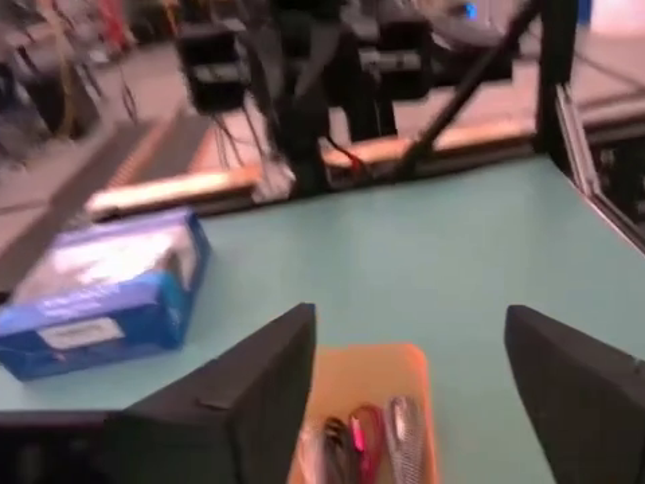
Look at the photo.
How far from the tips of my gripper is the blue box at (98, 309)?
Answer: About 419 mm from the blue box at (98, 309).
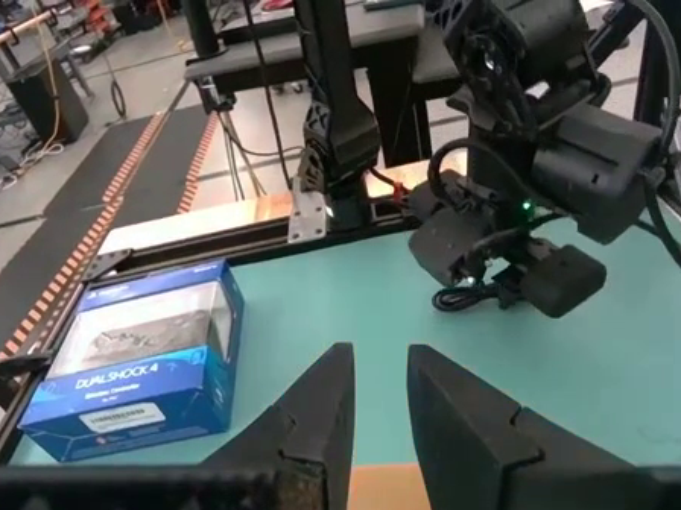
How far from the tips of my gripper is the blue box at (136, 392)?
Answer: About 381 mm from the blue box.
